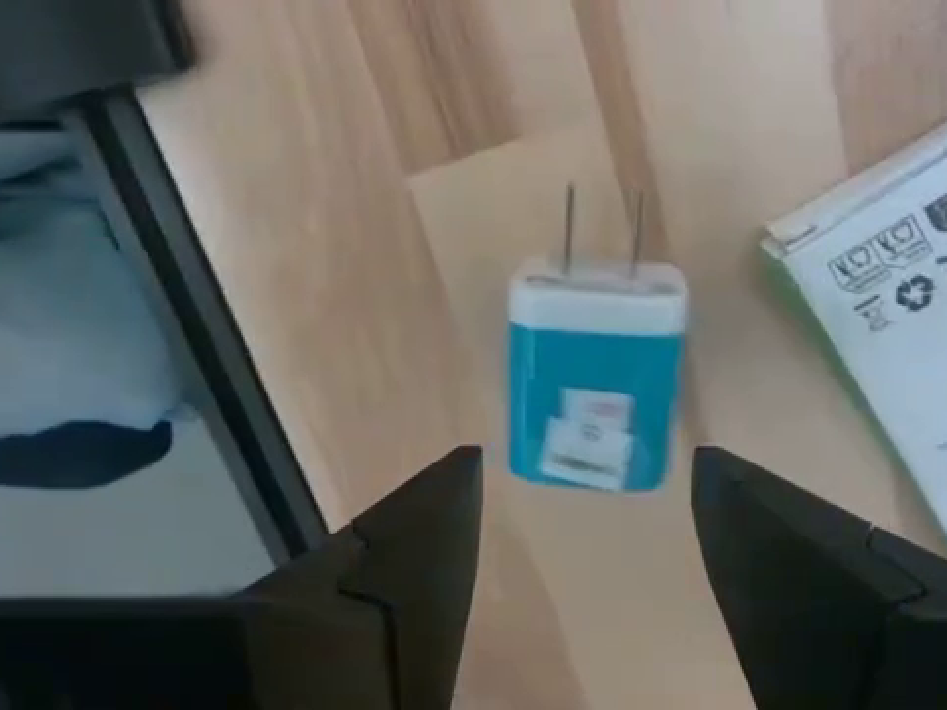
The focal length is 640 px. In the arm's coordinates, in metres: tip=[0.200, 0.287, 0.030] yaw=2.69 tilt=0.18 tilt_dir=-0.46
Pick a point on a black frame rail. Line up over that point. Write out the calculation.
Black frame rail: at (194, 296)
Spot straight below the gripper: (592, 457)
Offset right in the image ≈ -0.096 m
Offset up in the image ≈ 0.015 m
Image right, in the arm's axes = (cos(yaw), sin(yaw)) = (cos(2.69), sin(2.69)) = (-0.900, 0.436)
Image up, in the arm's axes = (-sin(yaw), cos(yaw)) = (-0.436, -0.900)
Move = offset right · image right + offset up · image up = -0.096 · (-0.900, 0.436) + 0.015 · (-0.436, -0.900) = (0.080, -0.055) m
Goal = tip + move = (0.200, 0.287) + (0.080, -0.055) = (0.280, 0.232) m
Distance to move = √(0.080² + (-0.055)²) = 0.097 m
Lined up already (within 0.02 m)? 0.097 ≥ 0.02, so no
